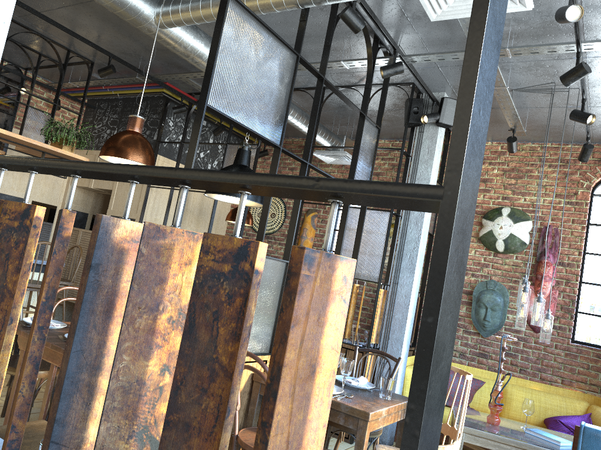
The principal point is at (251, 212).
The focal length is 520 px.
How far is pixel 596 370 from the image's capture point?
508 centimetres

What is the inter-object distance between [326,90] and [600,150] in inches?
116

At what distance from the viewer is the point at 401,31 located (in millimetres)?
3949

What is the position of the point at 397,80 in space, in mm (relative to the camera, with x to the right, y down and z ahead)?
(1369, -1237, 4873)

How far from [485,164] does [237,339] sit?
20.6ft

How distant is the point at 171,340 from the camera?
0.48 meters

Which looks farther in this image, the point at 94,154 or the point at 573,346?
the point at 94,154

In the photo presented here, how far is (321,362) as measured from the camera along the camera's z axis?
391mm

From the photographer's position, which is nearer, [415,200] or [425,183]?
[415,200]

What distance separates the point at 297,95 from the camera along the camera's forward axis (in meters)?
5.81

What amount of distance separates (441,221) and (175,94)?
5.99 metres

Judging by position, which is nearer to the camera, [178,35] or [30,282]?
[178,35]

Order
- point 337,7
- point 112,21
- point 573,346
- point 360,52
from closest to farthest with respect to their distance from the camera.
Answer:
point 337,7, point 360,52, point 112,21, point 573,346

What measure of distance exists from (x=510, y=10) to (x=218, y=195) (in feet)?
8.81

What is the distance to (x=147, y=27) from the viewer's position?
149 inches

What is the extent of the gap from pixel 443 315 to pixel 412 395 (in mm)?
53

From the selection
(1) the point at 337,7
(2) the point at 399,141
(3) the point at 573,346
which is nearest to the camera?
(1) the point at 337,7

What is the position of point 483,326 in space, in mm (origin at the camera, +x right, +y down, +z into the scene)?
(2541, 1257, 5644)

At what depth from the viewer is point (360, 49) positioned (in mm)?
4385

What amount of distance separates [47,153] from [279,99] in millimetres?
3579

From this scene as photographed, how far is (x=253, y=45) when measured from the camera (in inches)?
112

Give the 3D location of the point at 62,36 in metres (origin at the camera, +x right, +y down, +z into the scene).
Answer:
(-1.99, -1.85, 5.43)

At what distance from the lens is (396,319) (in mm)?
4757
